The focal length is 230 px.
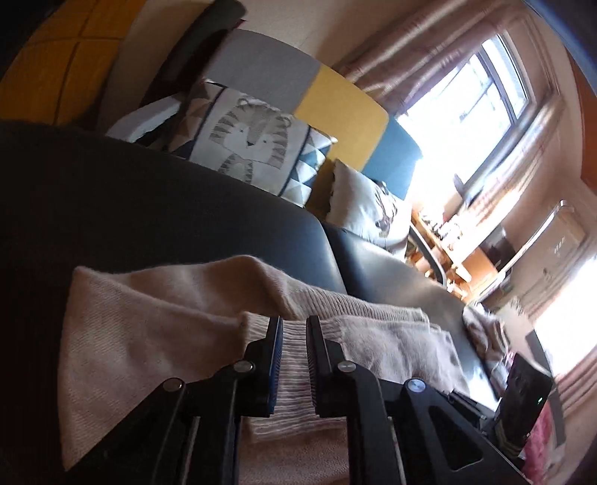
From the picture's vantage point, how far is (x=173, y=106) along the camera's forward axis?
484mm

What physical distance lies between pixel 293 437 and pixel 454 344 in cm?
49.4

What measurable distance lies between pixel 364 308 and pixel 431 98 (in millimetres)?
1509

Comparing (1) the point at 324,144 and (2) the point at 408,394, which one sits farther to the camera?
(1) the point at 324,144

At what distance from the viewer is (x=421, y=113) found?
40.92 inches

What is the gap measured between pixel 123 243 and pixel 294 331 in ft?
0.549

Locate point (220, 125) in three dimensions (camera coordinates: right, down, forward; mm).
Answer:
(-214, -399, 567)

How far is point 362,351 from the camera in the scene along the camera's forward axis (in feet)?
0.605

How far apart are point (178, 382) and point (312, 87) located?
0.913 m

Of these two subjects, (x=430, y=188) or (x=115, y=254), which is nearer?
(x=115, y=254)

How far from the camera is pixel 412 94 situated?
754 millimetres

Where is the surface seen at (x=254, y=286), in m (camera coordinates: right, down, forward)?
(-0.032, 0.021, 0.190)

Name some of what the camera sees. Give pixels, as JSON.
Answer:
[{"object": "bright window", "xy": [478, 93]}]

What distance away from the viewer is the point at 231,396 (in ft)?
0.203

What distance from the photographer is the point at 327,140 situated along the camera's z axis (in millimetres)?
728

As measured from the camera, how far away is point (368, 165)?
89.5cm

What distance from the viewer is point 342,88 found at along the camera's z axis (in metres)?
0.698

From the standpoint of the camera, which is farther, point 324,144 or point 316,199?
point 316,199
